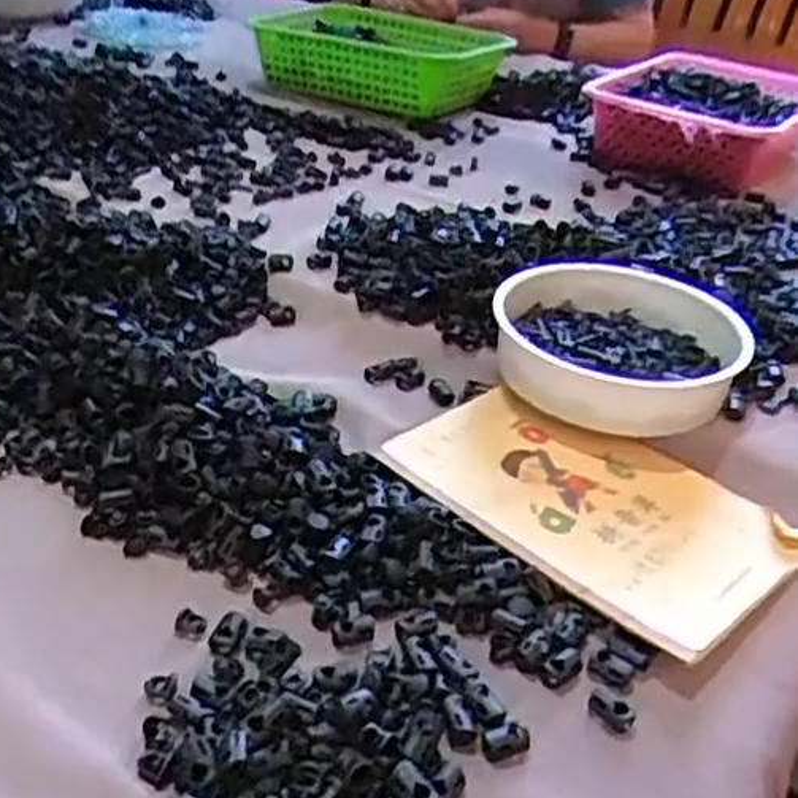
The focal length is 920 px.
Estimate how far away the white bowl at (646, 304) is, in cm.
62.5
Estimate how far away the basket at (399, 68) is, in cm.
117.7
